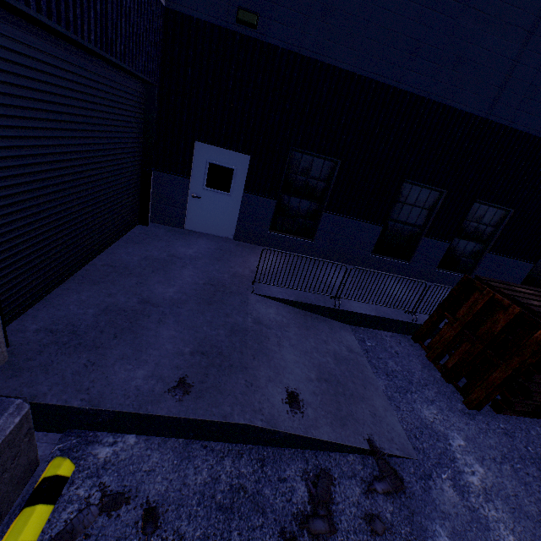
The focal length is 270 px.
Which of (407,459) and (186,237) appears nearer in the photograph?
(407,459)

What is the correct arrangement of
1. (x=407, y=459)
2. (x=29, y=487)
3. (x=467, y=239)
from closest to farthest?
(x=29, y=487) < (x=407, y=459) < (x=467, y=239)

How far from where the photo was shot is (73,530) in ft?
7.57

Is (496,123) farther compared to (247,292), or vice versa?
(496,123)

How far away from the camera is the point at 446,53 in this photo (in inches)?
264

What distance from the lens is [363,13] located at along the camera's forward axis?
20.5 ft

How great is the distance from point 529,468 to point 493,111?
8.29 meters

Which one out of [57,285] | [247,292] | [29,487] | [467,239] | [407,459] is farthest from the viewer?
[467,239]

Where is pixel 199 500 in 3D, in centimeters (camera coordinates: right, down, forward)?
(-72, 230, 271)

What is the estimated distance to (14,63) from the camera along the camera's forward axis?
2.88 meters

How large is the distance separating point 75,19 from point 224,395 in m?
5.05

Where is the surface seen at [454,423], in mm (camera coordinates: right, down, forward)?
(3040, 2537, 4473)

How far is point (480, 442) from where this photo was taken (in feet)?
14.0

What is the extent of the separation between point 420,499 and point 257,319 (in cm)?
331

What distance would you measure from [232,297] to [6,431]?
12.1 feet

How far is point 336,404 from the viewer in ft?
13.1

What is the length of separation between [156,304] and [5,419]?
2.60 metres

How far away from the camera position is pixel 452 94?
279 inches

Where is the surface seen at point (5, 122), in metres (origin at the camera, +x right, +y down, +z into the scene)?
(-2.85, -1.59, 2.91)

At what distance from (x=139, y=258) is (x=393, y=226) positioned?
7.50 meters

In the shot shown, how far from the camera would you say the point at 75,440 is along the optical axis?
2.90 m

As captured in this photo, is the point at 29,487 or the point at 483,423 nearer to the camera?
the point at 29,487

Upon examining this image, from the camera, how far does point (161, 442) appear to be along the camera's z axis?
122 inches
